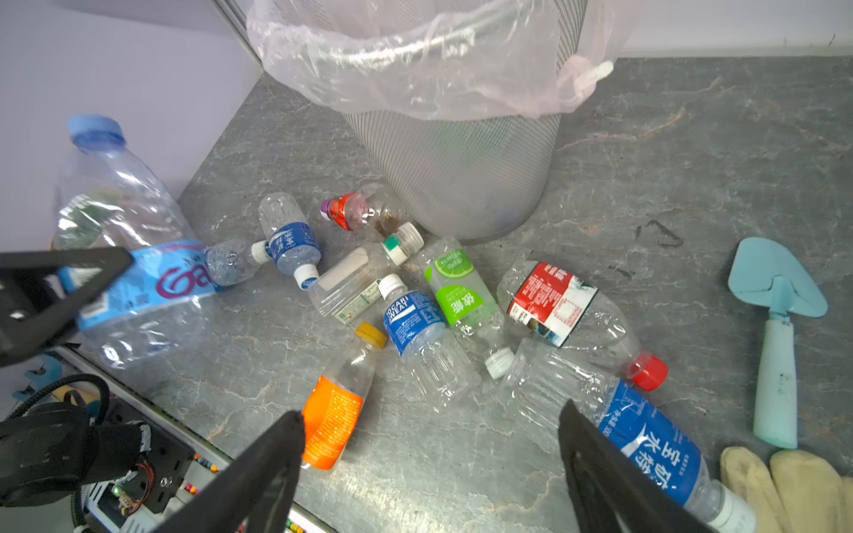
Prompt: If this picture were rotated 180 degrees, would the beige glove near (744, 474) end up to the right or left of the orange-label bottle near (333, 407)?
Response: Left

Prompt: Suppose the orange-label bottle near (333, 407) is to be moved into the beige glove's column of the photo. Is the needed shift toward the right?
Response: Yes

